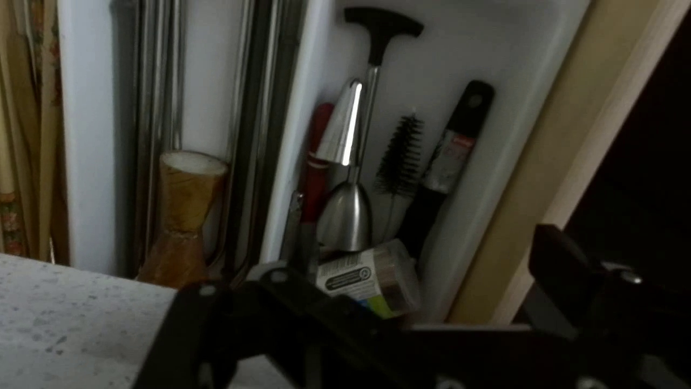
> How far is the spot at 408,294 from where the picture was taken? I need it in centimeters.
Around 23.8 centimeters.
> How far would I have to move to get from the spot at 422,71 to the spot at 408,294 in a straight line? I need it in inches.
Around 5.3 inches.
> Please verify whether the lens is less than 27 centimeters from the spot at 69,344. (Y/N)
Y.
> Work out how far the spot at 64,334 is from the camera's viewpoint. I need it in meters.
Around 0.134 meters.
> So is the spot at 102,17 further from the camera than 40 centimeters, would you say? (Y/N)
N.
